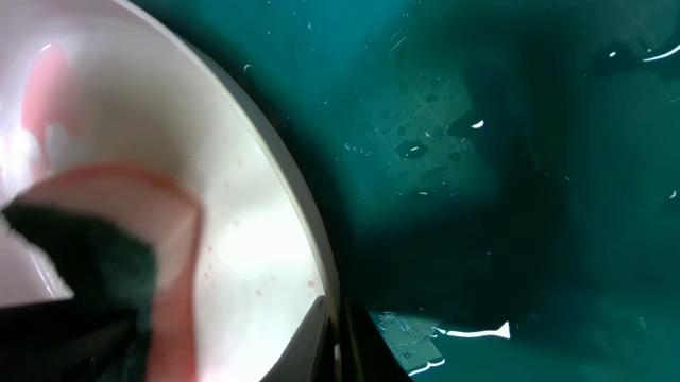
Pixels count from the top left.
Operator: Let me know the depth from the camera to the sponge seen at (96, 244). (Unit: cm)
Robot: 10.8 cm
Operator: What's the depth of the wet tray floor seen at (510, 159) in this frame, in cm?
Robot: 7.8 cm
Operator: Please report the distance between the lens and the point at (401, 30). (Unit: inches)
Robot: 3.1 in
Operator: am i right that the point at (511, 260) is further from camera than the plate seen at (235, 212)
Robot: No
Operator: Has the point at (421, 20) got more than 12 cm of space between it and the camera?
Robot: No
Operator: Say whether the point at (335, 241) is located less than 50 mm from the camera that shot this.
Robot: No
